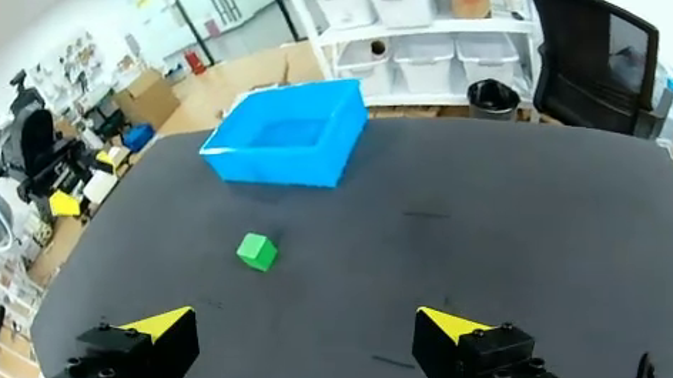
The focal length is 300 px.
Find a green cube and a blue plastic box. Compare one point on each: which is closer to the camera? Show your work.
Green cube: pixel (257, 251), depth ≈ 32.7 cm
Blue plastic box: pixel (288, 134), depth ≈ 50.9 cm
Compare the depths: 32.7 < 50.9
Answer: green cube
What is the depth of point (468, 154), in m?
0.345
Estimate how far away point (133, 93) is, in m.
2.552
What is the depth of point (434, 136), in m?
0.387
